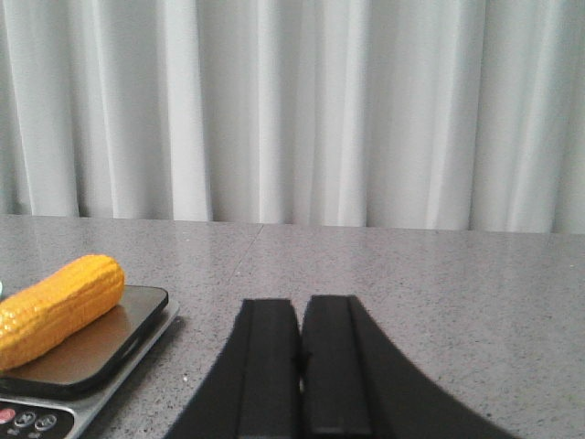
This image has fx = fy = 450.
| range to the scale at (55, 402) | 296 mm |
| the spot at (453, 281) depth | 525 mm |
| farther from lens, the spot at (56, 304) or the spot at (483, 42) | The spot at (483, 42) |
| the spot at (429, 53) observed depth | 674 mm |
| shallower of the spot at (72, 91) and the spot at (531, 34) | The spot at (531, 34) |
